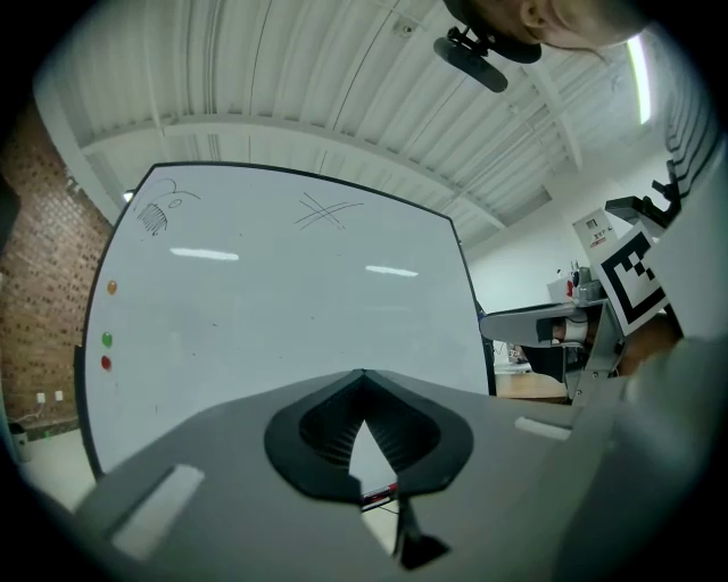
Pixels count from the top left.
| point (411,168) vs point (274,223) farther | point (411,168) |
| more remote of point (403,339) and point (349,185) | point (349,185) |
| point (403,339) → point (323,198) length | 18 inches |
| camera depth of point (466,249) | 134 inches |
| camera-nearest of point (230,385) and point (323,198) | point (230,385) |
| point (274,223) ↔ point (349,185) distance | 12 inches |
